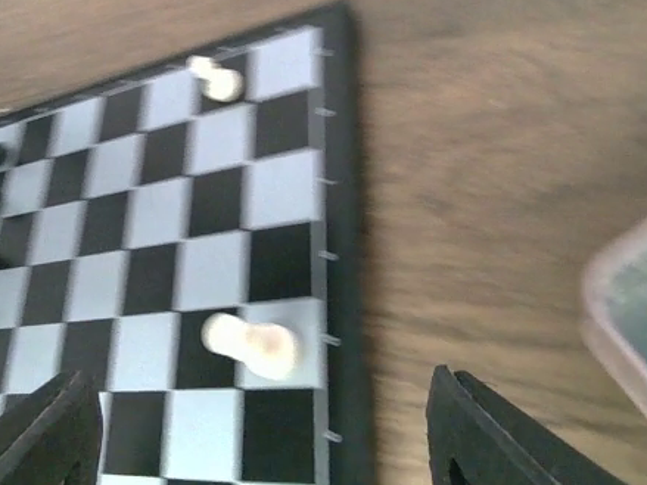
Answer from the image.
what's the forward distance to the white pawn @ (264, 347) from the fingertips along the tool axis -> 3.4 inches
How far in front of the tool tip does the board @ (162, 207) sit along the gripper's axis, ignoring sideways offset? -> 6.6 inches
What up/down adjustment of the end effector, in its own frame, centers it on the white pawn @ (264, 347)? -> down: 2.3 inches
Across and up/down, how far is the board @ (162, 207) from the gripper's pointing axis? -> left: 1.8 inches; down: 1.8 inches
